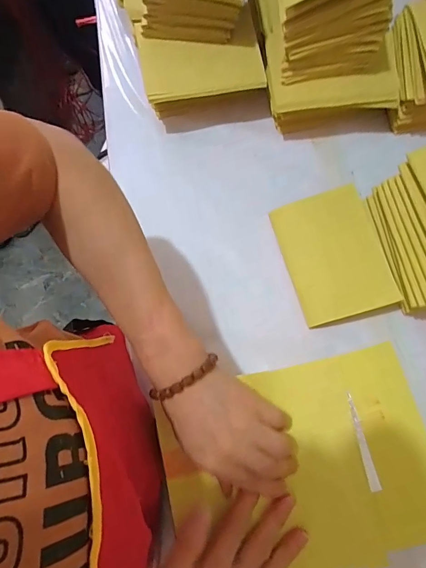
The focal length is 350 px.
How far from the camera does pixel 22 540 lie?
139 millimetres

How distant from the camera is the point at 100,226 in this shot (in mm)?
270

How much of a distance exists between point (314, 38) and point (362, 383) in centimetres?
39.4

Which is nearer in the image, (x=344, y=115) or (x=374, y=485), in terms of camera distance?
(x=374, y=485)

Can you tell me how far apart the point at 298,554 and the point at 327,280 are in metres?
0.31

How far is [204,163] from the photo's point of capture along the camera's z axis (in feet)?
1.81

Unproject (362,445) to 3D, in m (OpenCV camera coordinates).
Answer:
(0.132, 0.144, 0.314)

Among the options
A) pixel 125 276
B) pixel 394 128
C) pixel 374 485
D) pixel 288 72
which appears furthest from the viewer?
pixel 394 128

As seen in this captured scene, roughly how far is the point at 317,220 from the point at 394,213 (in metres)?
0.09

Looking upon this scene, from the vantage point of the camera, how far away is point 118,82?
1.892 ft

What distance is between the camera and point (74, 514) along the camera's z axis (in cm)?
15.9

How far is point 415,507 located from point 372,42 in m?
0.49

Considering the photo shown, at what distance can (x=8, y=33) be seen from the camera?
141.8 cm

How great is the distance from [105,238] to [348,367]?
0.25 meters

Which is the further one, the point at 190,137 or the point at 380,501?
the point at 190,137

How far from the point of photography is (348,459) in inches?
12.31

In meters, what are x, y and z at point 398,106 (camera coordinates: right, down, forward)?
(0.251, -0.240, 0.479)

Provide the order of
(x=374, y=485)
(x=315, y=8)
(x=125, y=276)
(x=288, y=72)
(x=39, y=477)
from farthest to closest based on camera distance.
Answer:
(x=288, y=72), (x=315, y=8), (x=374, y=485), (x=125, y=276), (x=39, y=477)

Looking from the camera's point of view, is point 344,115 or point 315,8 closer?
point 315,8

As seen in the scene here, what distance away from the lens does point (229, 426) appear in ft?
0.89

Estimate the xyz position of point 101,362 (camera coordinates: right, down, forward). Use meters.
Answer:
(-0.087, 0.061, 0.276)

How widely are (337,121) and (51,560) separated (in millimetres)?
564

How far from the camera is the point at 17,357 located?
170 mm
